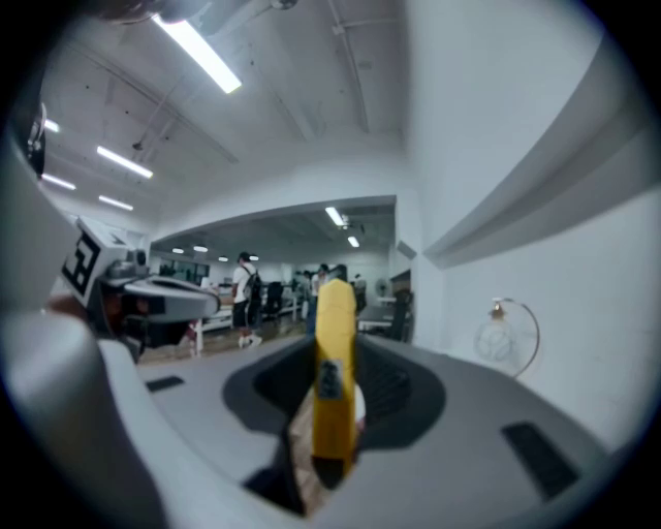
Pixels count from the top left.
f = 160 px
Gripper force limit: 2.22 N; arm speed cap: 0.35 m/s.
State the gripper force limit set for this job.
The gripper force limit is 2.22 N.

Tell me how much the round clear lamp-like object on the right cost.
I can't tell its price from the photo.

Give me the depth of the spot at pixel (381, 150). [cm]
165

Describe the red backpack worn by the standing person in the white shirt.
The backpack on the person in the white shirt looks black, not red.

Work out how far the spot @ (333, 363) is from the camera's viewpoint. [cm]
10

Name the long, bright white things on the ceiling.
Ceiling lights

